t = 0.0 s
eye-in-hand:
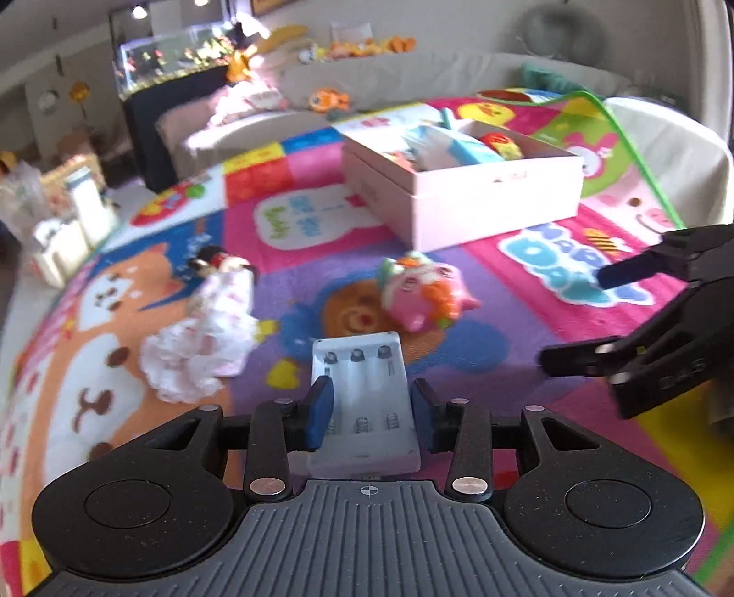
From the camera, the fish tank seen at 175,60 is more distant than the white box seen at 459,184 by 143.5 cm.
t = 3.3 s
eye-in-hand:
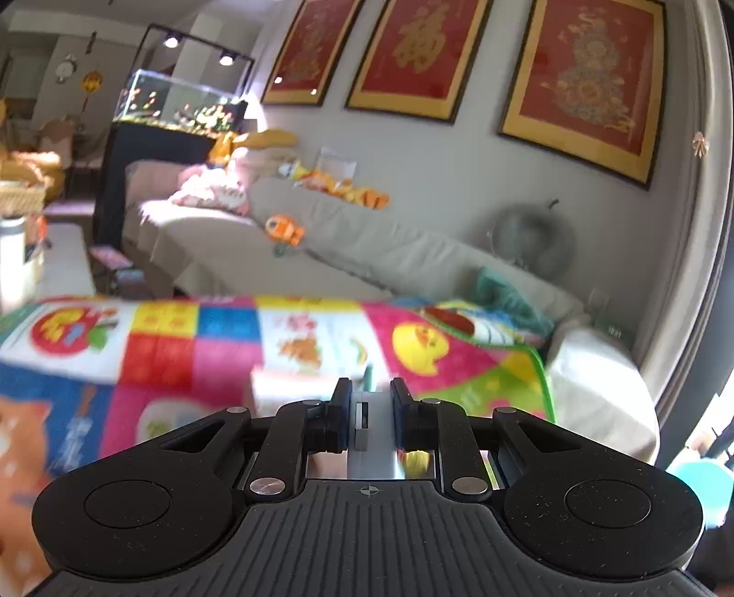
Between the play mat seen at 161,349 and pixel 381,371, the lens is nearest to the play mat seen at 161,349.
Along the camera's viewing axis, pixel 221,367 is 41.5 cm out.
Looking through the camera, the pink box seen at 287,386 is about 35.0 cm away.
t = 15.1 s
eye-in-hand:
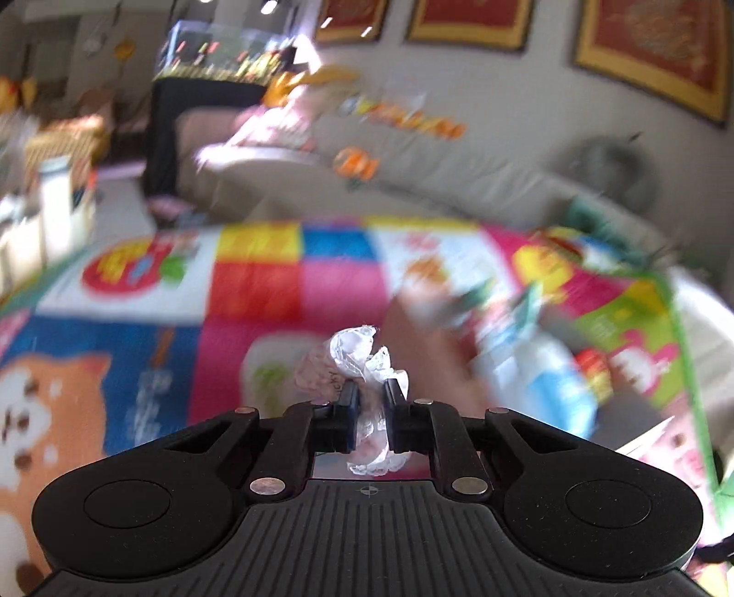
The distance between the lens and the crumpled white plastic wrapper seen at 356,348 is 13.2 cm.
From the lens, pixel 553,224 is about 98.1 cm away.
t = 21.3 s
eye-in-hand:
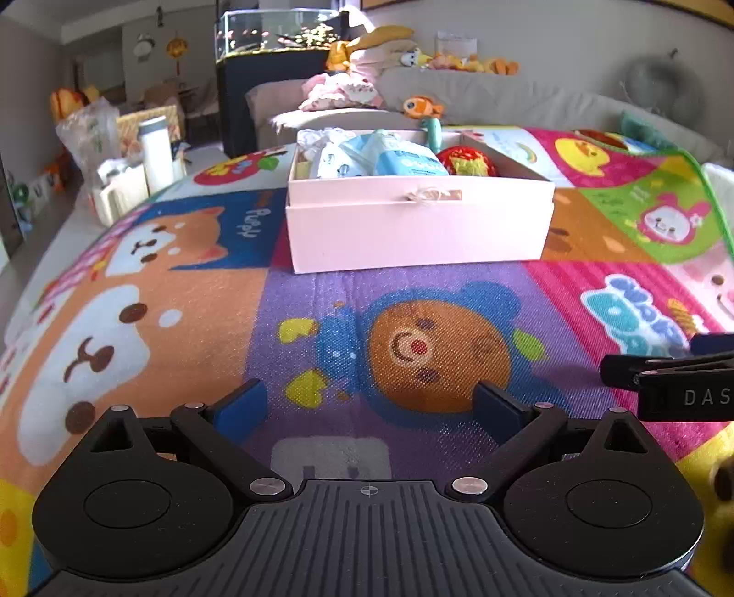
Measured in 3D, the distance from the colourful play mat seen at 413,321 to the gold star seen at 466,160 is 16.6 cm.
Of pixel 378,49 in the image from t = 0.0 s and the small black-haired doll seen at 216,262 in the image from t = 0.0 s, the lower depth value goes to the small black-haired doll seen at 216,262 in the image from t = 0.0 s.
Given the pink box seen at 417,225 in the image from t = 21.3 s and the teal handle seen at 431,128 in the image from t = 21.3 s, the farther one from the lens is the teal handle.
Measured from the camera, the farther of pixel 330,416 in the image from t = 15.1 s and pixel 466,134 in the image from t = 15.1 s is pixel 466,134 in the image from t = 15.1 s.
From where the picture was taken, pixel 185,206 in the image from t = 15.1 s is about 132.2 cm away.
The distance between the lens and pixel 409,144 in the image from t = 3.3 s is 151.8 cm.
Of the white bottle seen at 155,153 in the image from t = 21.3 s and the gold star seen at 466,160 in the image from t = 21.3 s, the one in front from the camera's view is the gold star.
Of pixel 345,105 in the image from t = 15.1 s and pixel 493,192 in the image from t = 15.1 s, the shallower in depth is pixel 493,192 in the image from t = 15.1 s.
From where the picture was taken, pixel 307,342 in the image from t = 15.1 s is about 29.5 cm away.
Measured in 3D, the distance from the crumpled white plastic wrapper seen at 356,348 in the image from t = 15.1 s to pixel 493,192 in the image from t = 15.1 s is 116.6 cm.
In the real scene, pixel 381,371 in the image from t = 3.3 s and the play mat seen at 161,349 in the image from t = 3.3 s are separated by 33.1 cm, point to point.
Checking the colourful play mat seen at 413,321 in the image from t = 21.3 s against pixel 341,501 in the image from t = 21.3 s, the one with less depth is pixel 341,501 in the image from t = 21.3 s.
